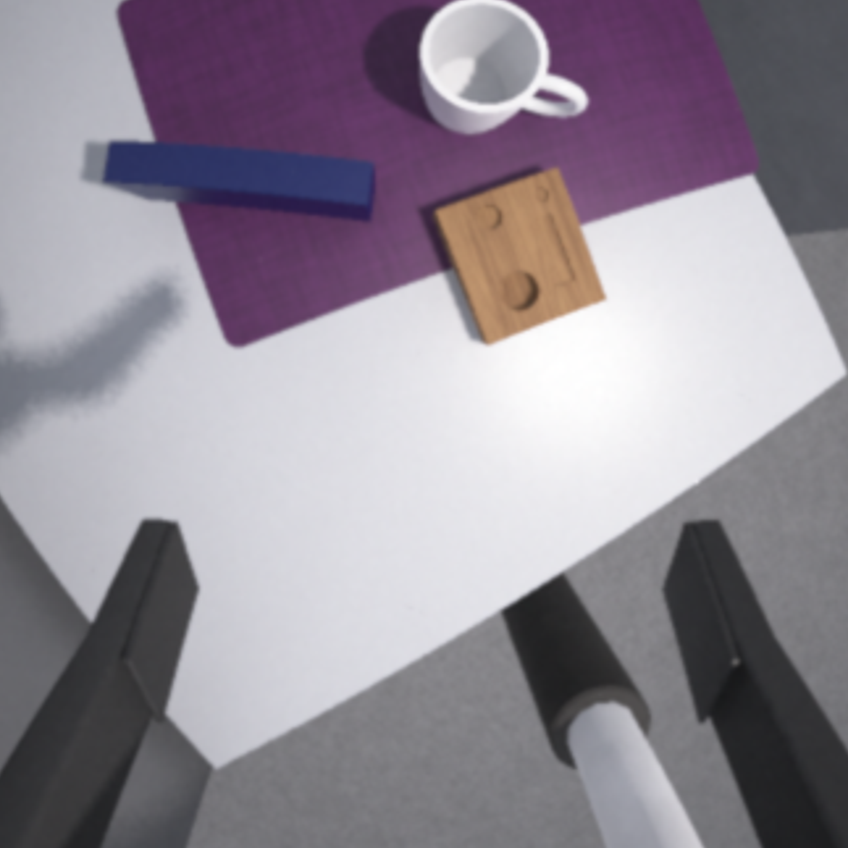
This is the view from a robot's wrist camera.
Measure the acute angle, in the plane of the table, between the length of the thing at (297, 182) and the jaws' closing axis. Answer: ~8°
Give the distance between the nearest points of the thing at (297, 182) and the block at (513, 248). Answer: ~0.043 metres
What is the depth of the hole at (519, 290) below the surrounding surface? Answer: ~0.013 metres
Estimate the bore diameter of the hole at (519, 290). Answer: ~0.027 metres
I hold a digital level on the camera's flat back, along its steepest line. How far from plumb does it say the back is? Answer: ~80°
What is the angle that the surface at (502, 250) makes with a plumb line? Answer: ~90°
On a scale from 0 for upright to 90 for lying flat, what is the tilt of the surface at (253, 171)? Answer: ~90°
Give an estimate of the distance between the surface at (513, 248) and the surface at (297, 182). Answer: ~0.155 metres
